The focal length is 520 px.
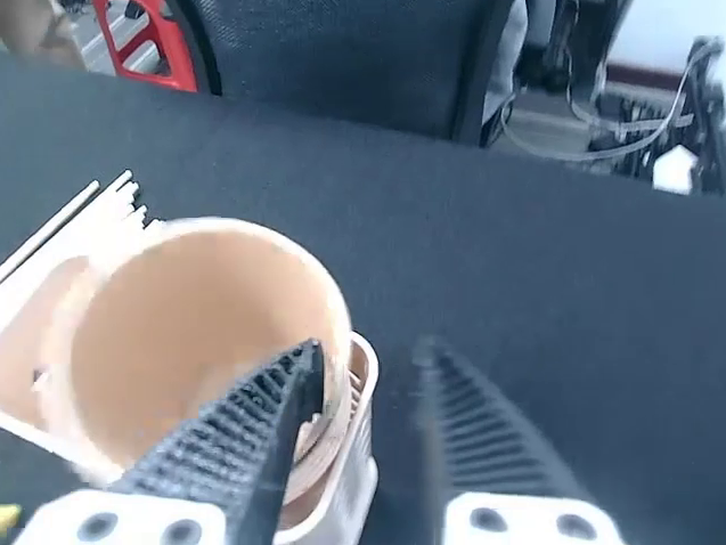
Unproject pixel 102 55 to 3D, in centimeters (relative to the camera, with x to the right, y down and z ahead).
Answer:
(-82.0, -68.3, 161.3)

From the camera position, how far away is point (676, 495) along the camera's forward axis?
0.31m

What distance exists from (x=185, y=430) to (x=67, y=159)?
0.47m

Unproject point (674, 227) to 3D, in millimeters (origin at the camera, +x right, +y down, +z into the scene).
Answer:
(242, -35, 407)

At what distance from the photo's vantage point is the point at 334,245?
1.350 ft

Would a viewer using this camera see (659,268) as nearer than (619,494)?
No

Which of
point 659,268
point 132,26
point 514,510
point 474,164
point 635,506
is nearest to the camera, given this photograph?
point 514,510

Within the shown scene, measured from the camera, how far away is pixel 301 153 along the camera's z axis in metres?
0.47

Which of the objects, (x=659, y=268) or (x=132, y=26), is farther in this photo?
(x=132, y=26)

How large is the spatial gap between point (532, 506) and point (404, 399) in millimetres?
271

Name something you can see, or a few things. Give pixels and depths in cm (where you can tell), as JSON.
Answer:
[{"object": "table", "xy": [476, 250], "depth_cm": 40.4}, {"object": "basket wall", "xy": [351, 502]}, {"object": "top cup", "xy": [169, 328], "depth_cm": 17.6}]

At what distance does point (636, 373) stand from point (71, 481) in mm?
370

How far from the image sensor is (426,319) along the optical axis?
1.226 feet

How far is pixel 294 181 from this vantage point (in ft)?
1.48

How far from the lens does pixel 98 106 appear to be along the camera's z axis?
20.21 inches

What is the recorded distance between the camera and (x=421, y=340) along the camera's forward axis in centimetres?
36.6

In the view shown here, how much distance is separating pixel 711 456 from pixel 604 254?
0.494ft

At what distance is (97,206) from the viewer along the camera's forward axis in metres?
0.44
